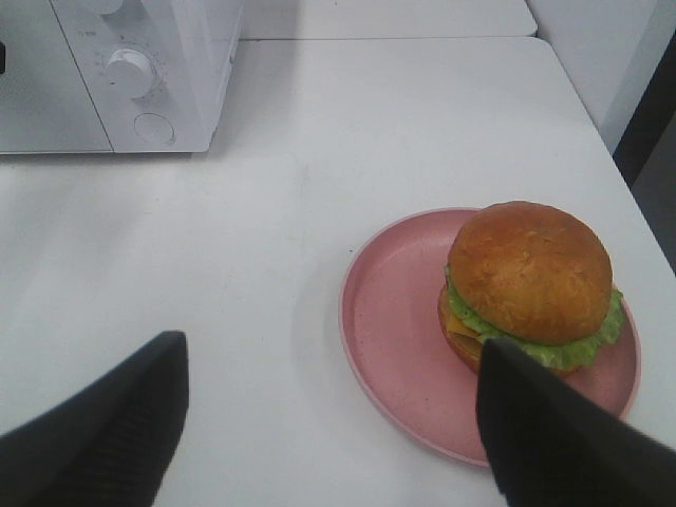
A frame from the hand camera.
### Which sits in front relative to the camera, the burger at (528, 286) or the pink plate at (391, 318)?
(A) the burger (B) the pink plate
A

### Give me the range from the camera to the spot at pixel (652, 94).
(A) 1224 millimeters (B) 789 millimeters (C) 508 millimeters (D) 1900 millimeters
C

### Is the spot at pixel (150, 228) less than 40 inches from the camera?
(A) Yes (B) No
A

